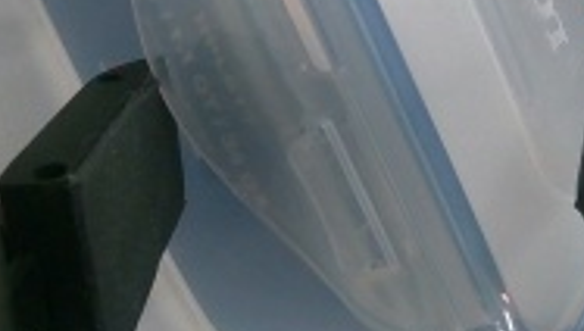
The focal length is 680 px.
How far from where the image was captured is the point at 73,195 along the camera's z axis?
73mm

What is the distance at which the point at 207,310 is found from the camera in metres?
0.13

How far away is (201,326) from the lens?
5.23 inches

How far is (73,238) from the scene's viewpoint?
7.5 cm

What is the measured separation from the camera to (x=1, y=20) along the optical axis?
12.0cm

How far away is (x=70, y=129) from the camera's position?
0.272 feet

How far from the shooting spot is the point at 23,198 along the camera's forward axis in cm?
7.3
